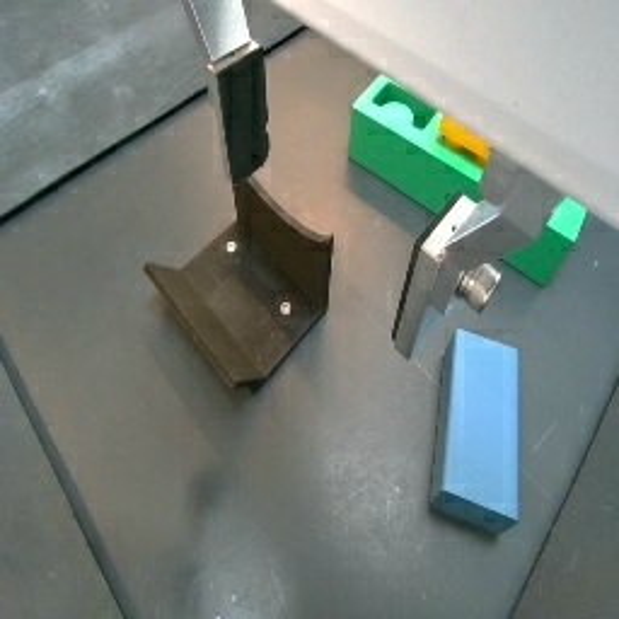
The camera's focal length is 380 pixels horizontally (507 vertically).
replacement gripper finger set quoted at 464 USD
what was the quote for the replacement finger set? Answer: 464 USD
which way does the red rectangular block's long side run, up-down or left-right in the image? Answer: it's blue, not red; roughly up-down
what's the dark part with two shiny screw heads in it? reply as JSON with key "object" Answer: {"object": "dark cradle-like bracket with raised sides"}
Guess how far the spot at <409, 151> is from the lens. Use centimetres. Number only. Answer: 37.9
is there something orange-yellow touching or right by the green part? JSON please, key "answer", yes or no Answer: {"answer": "yes"}
